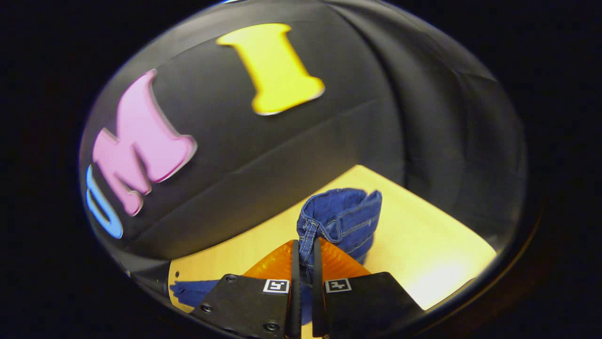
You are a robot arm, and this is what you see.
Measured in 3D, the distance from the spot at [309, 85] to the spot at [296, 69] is 5.5 cm.
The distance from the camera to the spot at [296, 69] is 26.1 cm.
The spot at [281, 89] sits 27.6 cm from the camera.
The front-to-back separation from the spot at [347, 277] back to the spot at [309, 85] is 22.6 cm.
